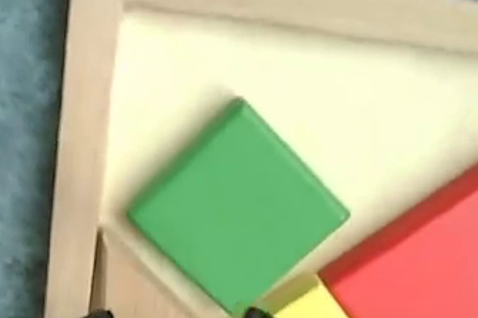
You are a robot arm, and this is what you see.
> Judging by the image, how wide do you think the green square at (237, 210) is?
around 1.4 inches
